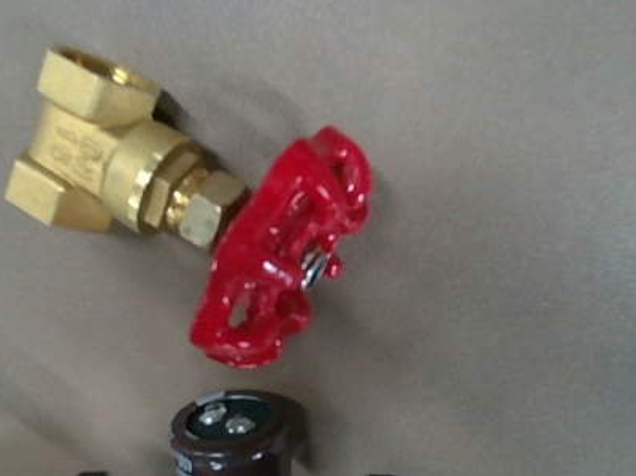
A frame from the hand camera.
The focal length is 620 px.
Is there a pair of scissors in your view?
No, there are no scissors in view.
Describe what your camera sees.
A brass valve with a glossy red handwheel lies on a plain grey-brown surface. Below it, partly cut off by the bottom edge, is a dark brown cylinder with two metal terminals on its top. Small dark shapes also show along the bottom edge.
Who's farther from the camera here, the red-handled brass valve seen at (x=278, y=267) or the surface at (x=343, y=127)?
The surface at (x=343, y=127).
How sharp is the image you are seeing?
Slightly blurry and grainy
Can you tell how far the surface at (x=603, y=16) is from the camera?
About 13.6cm.
